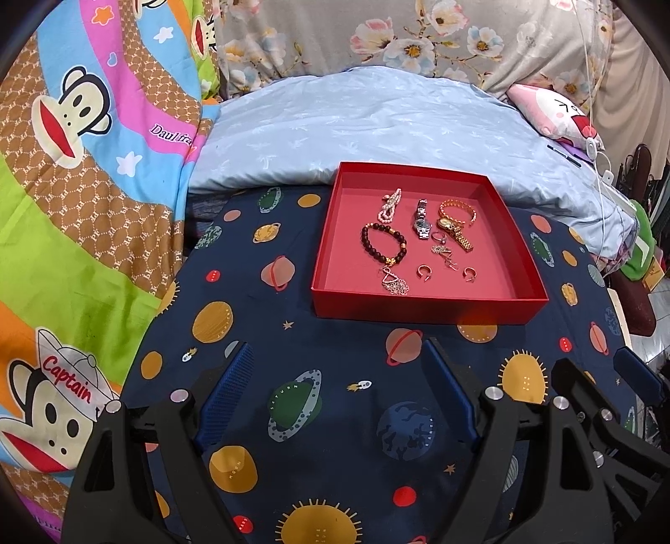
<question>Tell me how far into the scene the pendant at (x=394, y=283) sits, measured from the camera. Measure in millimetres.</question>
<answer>279 mm</answer>
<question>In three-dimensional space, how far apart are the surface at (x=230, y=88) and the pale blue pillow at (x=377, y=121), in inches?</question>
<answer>32.0 in</answer>
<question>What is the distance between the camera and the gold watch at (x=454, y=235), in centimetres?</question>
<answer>31.7 cm</answer>
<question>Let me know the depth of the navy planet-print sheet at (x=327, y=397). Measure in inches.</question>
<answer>8.2 in</answer>
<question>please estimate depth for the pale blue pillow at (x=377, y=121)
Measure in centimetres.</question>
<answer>52.0 cm</answer>
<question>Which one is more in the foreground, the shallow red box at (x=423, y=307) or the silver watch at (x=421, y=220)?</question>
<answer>The shallow red box</answer>
